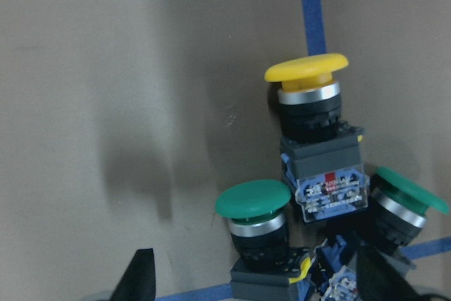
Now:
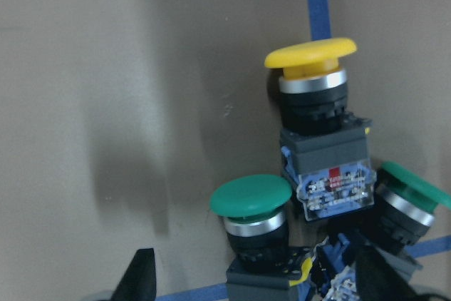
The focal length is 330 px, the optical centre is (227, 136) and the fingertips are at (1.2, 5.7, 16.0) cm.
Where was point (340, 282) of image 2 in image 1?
[338, 281]
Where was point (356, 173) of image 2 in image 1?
[350, 178]
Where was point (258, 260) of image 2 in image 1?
[260, 259]
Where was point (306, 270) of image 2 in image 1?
[305, 269]
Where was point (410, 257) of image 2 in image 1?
[404, 257]
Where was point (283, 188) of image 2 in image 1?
[283, 192]
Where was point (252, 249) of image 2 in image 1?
[254, 249]
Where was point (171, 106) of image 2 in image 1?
[179, 117]
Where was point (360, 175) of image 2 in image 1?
[354, 180]
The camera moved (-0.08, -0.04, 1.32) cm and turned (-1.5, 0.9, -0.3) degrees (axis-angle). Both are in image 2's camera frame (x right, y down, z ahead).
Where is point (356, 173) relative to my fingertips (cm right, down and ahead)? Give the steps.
Same point in image 1: (350, 178)
Lens distortion: small
Corrected for the turn = (350, 178) rotated by (1.5, -0.9, 0.3) degrees = (344, 170)
Disparity in x = 344 - 356 = -12 px
Pixels from centre = 344 - 227 = 117 px
Depth = (focal length * move right - pixels from centre * move ahead) / disparity = (330 * (-0.08) - 117 * 1.32) / (-12) = (-26.4 - 154.44) / (-12) = -180.84 / (-12) = 15.1 cm
Right of the camera = (x - centre x) * depth / focal length = (356 - 227) * 15.1 / 330 = 5.9 cm
Down from the camera = (y - centre y) * depth / focal length = (173 - 136) * 15.1 / 330 = 1.7 cm
Offset = (right, down, depth) - fingertips = (5.9, 1.7, 15.1) - (1.2, 5.7, 16.0) = (4.7, -4.0, -0.9) cm
If I closed now, would that point be between the fingertips? no
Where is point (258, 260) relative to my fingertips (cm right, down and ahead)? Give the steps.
Same point in image 1: (260, 259)
Lens distortion: small
Corrected for the turn = (260, 259) rotated by (1.5, -0.9, 0.3) degrees = (254, 249)
Disparity in y = 249 - 260 = -11 px
Pixels from centre = 249 - 136 = 113 px
Depth = (focal length * move down - pixels from centre * move ahead) / disparity = (330 * (-0.04) - 113 * 1.32) / (-11) = (-13.2 - 149.16) / (-11) = -162.36 / (-11) = 14.8 cm
Right of the camera = (x - centre x) * depth / focal length = (258 - 227) * 14.8 / 330 = 1.4 cm
Down from the camera = (y - centre y) * depth / focal length = (260 - 136) * 14.8 / 330 = 5.6 cm
Offset = (right, down, depth) - fingertips = (1.4, 5.6, 14.8) - (1.2, 5.7, 16.0) = (0.2, -0.1, -1.2) cm
If I closed now, would that point be between the fingertips? yes
